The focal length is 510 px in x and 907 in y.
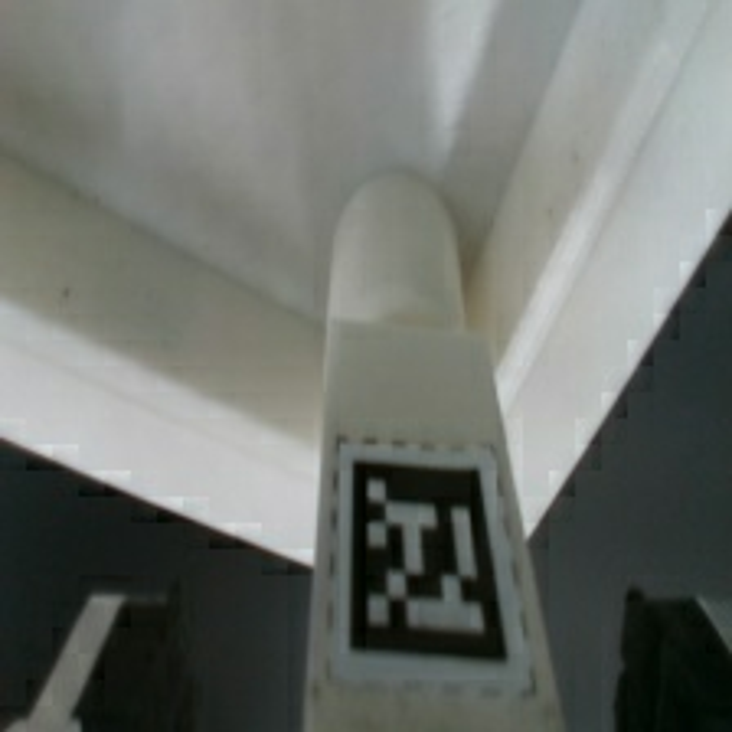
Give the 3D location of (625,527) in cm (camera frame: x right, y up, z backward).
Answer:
(9.0, -3.3, -18.3)

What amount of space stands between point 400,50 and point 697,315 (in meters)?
0.096

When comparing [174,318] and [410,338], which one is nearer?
[410,338]

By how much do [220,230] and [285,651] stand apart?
0.124 metres

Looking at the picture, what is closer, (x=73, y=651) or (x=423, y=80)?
(x=73, y=651)

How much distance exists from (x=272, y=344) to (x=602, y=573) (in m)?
0.136

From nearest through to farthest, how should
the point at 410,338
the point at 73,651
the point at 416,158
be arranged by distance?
the point at 73,651
the point at 410,338
the point at 416,158

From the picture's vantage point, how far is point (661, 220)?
0.321ft

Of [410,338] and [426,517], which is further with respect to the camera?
[410,338]

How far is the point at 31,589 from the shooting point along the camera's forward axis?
0.202 m

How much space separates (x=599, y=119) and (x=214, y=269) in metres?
0.093

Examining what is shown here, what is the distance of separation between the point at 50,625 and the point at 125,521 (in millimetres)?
60

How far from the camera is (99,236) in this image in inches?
4.93

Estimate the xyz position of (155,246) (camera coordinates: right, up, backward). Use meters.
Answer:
(-0.055, 0.016, -0.131)

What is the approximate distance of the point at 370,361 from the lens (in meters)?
0.095

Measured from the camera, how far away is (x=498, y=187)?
0.125 meters

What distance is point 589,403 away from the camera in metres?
0.118

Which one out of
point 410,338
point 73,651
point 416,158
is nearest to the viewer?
point 73,651

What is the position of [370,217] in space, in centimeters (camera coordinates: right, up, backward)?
(0.0, 1.9, -11.9)

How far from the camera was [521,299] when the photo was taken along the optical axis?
0.109 meters

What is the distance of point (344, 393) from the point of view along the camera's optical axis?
90 millimetres

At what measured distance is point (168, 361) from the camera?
119mm

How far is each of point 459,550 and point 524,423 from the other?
51 millimetres
